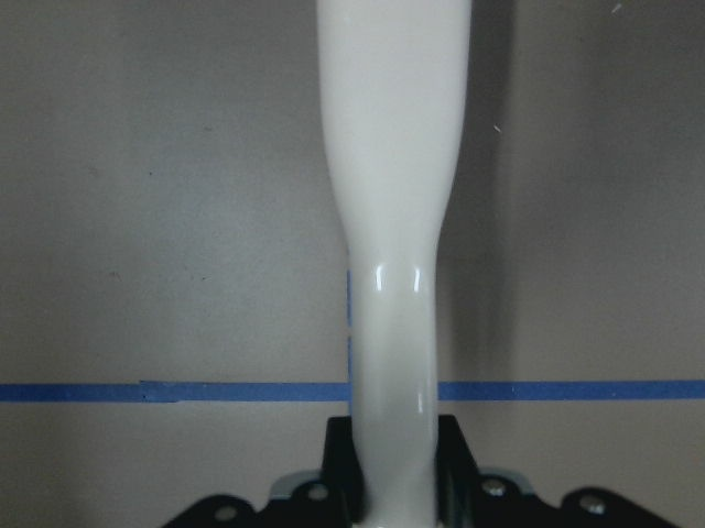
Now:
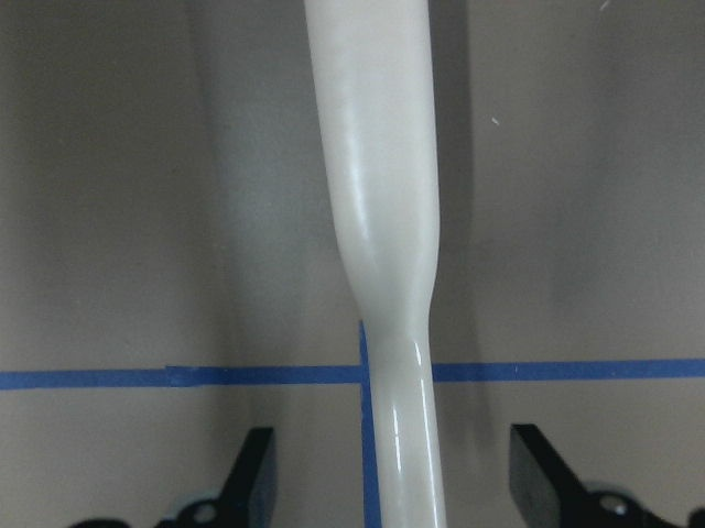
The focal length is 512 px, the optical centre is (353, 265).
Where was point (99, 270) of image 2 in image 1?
[67, 277]
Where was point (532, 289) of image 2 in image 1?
[531, 306]
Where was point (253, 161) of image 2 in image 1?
[236, 164]
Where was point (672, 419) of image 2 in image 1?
[672, 441]
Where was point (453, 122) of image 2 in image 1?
hidden
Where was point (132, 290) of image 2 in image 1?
[103, 300]
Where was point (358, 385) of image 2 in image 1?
[345, 403]
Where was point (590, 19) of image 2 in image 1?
[602, 19]
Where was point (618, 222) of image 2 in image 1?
[624, 237]
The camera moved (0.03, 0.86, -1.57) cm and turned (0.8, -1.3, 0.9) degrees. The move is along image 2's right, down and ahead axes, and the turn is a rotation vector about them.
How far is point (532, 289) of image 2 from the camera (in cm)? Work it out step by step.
In image 1: (531, 306)
Lens distortion: small
Corrected for the turn = (531, 306) rotated by (-0.8, 1.3, -0.9) degrees = (545, 311)
Disparity in y = 311 − 289 = 22 px
Pixels from centre = 311 − 265 = 46 px
Depth = (focal length × move down − pixels from centre × move ahead) / disparity = (512 × 0.86 − 46 × (-1.57)) / 22 = (440.32 − (-72.22)) / 22 = 512.54 / 22 = 23.3 cm
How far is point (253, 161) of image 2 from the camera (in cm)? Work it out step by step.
In image 1: (236, 164)
Lens distortion: small
Corrected for the turn = (236, 164) rotated by (-0.8, 1.3, -0.9) degrees = (247, 174)
Disparity in y = 174 − 161 = 13 px
Pixels from centre = 174 − 265 = -91 px
Depth = (focal length × move down − pixels from centre × move ahead) / disparity = (512 × 0.86 − (-91) × (-1.57)) / 13 = (440.32 − 142.87) / 13 = 297.45 / 13 = 22.9 cm
